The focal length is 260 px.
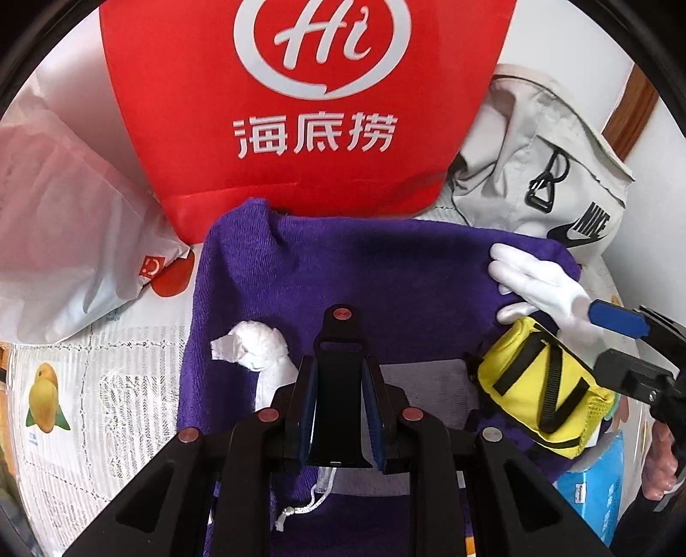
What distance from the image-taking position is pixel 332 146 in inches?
5.57

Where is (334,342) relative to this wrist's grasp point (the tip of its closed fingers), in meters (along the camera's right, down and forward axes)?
(-0.002, -0.012, 0.002)

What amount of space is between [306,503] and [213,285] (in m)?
0.138

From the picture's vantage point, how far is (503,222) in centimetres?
20.5

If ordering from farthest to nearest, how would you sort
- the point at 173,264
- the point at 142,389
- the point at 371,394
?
the point at 173,264 → the point at 142,389 → the point at 371,394

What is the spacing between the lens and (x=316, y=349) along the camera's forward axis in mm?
128

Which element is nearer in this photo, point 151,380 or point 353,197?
point 151,380

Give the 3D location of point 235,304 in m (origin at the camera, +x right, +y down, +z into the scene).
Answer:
(-0.065, 0.004, 0.157)

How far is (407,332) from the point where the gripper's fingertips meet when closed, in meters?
0.067

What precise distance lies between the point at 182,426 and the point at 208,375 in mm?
31

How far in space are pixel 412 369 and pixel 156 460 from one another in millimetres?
149

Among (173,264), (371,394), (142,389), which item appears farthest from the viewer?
(173,264)

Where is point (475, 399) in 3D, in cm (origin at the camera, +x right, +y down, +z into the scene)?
(9.3, 6.9, 15.1)

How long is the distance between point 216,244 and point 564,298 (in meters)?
0.253

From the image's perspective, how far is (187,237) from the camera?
18.4 centimetres

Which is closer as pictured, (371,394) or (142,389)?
(371,394)

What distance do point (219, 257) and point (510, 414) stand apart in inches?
8.16

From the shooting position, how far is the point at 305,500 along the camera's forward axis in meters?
0.115

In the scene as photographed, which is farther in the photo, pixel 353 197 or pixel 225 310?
pixel 353 197

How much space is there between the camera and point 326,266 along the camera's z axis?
184mm

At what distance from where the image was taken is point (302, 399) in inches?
3.42

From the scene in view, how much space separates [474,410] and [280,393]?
0.130 m

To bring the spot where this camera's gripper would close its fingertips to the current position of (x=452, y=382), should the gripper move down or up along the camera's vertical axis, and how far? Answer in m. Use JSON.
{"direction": "down", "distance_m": 0.022}

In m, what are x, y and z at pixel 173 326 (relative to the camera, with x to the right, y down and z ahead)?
(-0.116, 0.020, 0.159)

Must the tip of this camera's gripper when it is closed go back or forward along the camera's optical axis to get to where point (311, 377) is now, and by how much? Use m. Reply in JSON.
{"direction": "back", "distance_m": 0.028}

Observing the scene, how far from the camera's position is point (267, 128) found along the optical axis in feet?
0.393

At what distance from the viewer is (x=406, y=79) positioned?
0.105m
